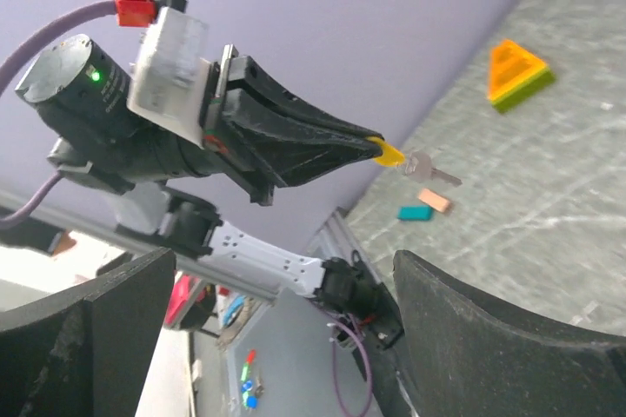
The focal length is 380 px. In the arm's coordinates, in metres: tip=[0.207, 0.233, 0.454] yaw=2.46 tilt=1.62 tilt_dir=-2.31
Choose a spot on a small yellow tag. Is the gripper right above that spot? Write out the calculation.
Small yellow tag: pixel (391, 158)
Where the gripper would land: right of the image
Gap right in the image ≈ -0.003 m
Gap up in the image ≈ 0.143 m
Image right, in the arm's axes = (cos(yaw), sin(yaw)) = (cos(2.46), sin(2.46)) = (-0.777, 0.630)
Image up, in the arm's axes = (-sin(yaw), cos(yaw)) = (-0.630, -0.777)
Move = gap right × image right + gap up × image up = -0.003 × (-0.777, 0.630) + 0.143 × (-0.630, -0.777) = (-0.088, -0.113) m
Goal = tip + move = (0.207, 0.233) + (-0.088, -0.113) = (0.119, 0.120) m
Length of the move = √((-0.088)² + (-0.113)²) = 0.143 m
Lined up (within 0.02 m)? 0.143 ≥ 0.02, so no
